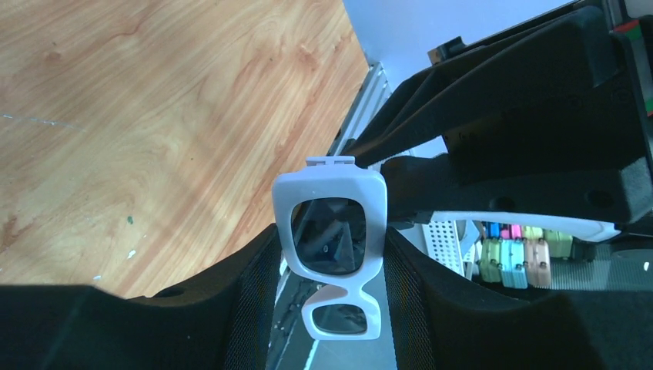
Does the gap between the lens and the spot at (78,162) exceed 9.7 centimetres? Return JSON.
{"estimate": true}

Compare the spot at (553,282) with the spot at (606,136): which one is closer to the camera? Return JSON.
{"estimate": "spot at (606,136)"}

What's the camera depth reading for the spot at (239,132)? (Unit: cm) Round it. Return JSON.
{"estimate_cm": 34}

Check which of the spot at (634,52) and the spot at (134,207) is farther from the camera. Return JSON.
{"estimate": "spot at (134,207)"}

From where this photo was taken, how far away is the spot at (172,274)? (Unit: cm) Round it. Return JSON.
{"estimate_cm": 27}

how far away is the spot at (553,282) from the spot at (134,207)
(Unit: cm) Round it. Return JSON.
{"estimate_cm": 461}

What is the Euclidean distance between the spot at (172,274) and the spot at (634,52)? (Unit: cm) Round it. Return JSON.
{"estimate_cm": 31}

